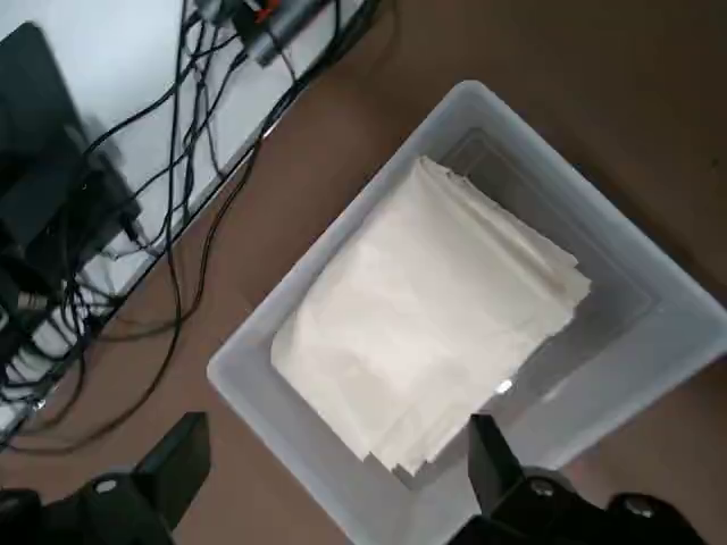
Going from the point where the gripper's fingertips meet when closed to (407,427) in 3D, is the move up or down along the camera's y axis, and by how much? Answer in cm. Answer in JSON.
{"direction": "down", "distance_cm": 7.2}

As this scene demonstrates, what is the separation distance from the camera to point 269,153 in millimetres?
458

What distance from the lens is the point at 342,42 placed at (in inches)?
16.62

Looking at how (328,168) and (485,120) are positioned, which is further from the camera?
(328,168)

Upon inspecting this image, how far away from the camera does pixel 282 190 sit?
1.507 ft

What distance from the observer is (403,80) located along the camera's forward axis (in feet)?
1.348

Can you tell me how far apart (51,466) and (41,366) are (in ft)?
0.477

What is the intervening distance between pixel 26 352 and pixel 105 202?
25.3cm

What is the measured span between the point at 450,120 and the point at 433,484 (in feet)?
1.084

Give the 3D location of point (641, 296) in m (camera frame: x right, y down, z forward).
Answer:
(0.238, 0.016, 0.377)

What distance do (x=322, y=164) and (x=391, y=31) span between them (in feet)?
0.455

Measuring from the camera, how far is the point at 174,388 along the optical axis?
53.2 centimetres

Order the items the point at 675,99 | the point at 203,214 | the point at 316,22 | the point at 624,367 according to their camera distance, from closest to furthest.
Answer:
the point at 624,367, the point at 675,99, the point at 316,22, the point at 203,214

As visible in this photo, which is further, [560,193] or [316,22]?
[316,22]

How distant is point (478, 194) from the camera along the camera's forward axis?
1.044 ft

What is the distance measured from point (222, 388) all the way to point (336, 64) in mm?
324

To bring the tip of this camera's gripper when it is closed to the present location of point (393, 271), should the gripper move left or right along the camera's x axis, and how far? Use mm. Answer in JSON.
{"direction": "right", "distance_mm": 30}

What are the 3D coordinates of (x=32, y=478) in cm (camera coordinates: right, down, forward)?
(-47.3, 28.4, 62.1)

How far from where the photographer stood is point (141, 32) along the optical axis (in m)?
0.479

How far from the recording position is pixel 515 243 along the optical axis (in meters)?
0.312

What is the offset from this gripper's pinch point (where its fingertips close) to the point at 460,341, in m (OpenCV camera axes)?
(0.080, -0.004, 0.174)

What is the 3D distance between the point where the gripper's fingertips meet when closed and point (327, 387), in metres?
0.227

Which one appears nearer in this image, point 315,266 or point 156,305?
point 315,266

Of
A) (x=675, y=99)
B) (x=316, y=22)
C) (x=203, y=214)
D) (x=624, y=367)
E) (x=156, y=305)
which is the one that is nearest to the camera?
(x=624, y=367)

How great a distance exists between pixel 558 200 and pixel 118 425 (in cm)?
58.0

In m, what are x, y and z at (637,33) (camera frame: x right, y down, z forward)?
(0.222, -0.200, 0.356)

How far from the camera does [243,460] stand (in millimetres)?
518
